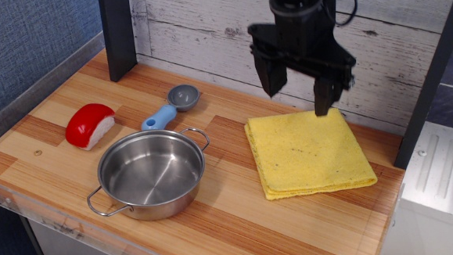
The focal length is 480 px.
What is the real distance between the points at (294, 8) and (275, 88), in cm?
11.2
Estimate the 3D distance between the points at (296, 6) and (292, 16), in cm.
0.9
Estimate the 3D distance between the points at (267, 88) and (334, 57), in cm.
8.6
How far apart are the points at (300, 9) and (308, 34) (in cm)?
2.7
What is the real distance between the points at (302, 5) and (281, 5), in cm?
1.7
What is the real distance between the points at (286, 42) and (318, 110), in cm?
7.1
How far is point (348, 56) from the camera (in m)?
0.37
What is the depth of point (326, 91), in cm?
39.1
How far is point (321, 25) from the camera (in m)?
0.38
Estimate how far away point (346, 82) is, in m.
0.38
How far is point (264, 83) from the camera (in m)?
0.45
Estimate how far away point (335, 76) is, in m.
0.38
